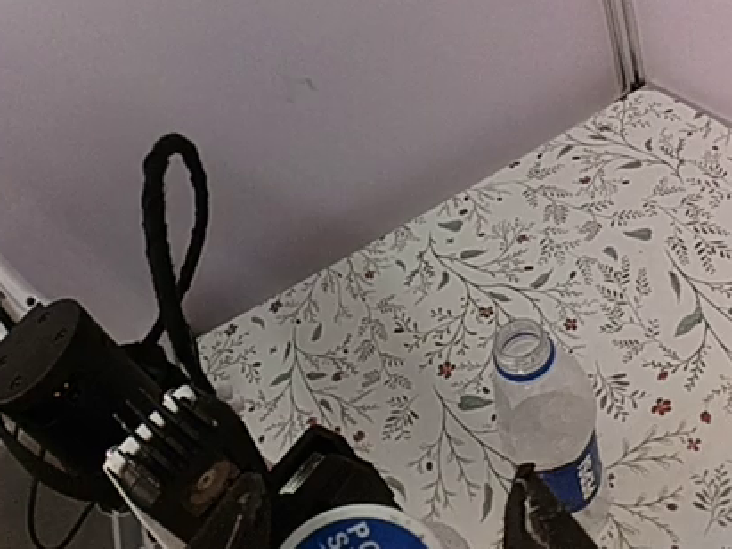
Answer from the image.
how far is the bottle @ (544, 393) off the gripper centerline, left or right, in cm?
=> Seen from the wrist camera, the bottle @ (544, 393) is offset from the fingertips by 8.2 centimetres right.
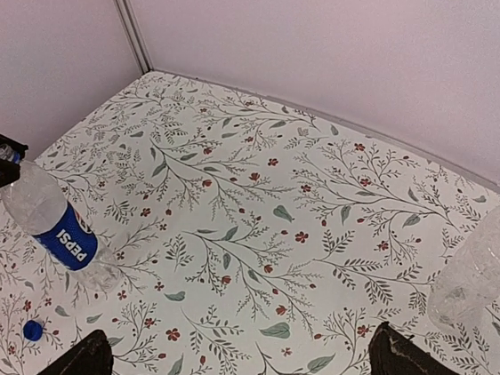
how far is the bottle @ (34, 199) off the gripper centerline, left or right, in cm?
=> Seen from the wrist camera, the bottle @ (34, 199) is offset from the fingertips by 19.8 centimetres left.
